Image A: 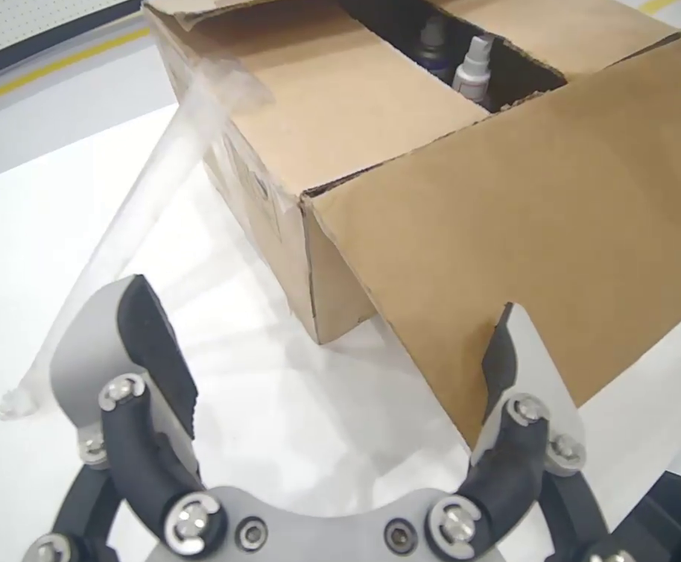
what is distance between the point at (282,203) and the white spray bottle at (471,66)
20cm.

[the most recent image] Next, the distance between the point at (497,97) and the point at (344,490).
31cm.

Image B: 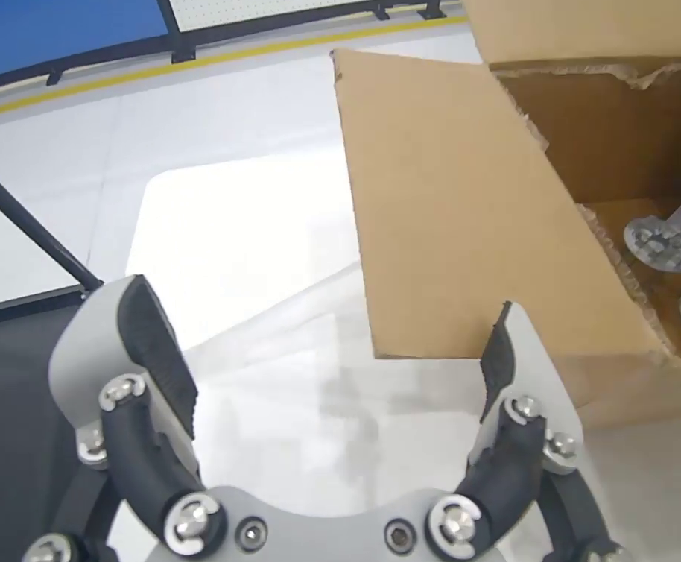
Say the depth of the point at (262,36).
209cm.

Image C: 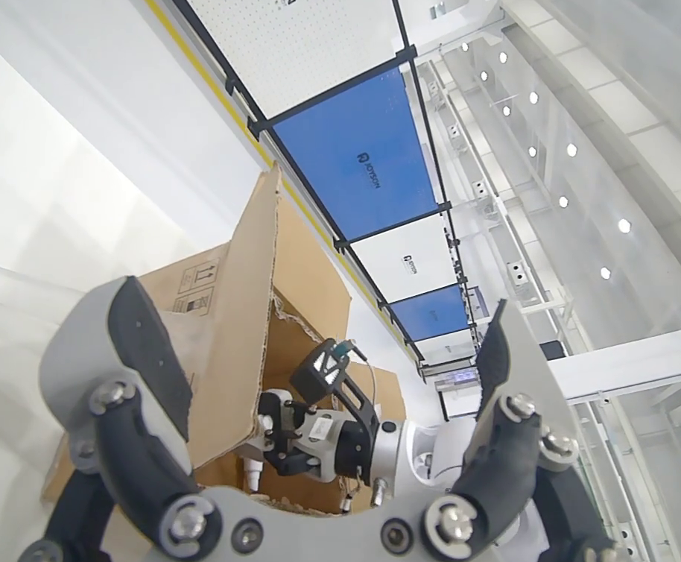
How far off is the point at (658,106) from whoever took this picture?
437cm.

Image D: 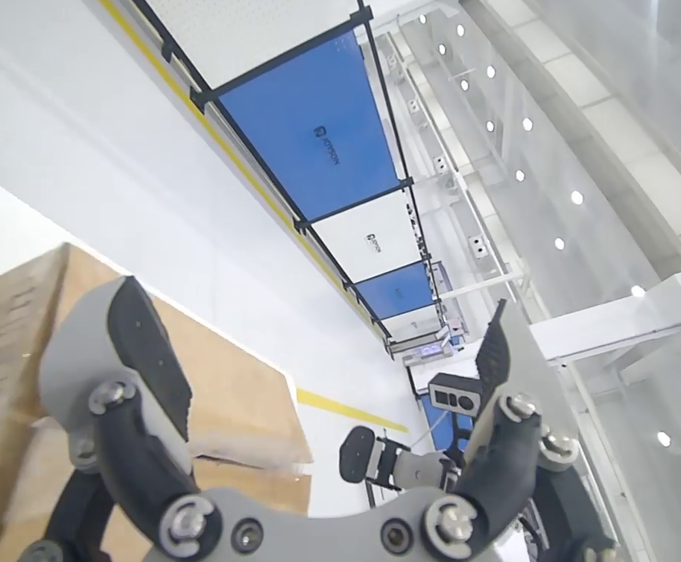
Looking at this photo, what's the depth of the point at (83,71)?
124cm.

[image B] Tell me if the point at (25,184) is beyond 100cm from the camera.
Yes.

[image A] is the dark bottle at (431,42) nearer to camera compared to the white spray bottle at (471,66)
No.

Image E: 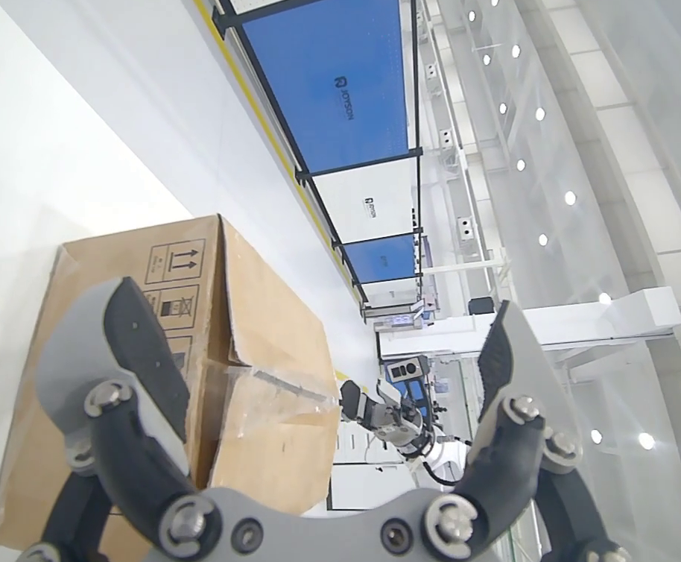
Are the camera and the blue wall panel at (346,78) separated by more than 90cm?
Yes.

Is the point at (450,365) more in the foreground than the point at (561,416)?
No.

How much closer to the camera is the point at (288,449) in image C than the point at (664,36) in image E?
343cm.

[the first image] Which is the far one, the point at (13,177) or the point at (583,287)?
The point at (13,177).

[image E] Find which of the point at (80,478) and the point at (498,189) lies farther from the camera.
The point at (498,189).

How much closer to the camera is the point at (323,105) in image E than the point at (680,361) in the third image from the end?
203cm.

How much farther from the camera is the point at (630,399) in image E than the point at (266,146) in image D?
245cm.

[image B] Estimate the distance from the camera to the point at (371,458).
27cm.

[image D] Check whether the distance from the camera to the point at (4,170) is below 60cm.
No.

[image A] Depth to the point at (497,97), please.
28cm.

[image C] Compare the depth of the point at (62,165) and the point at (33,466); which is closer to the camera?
The point at (33,466).

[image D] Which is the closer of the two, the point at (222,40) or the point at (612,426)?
The point at (222,40).

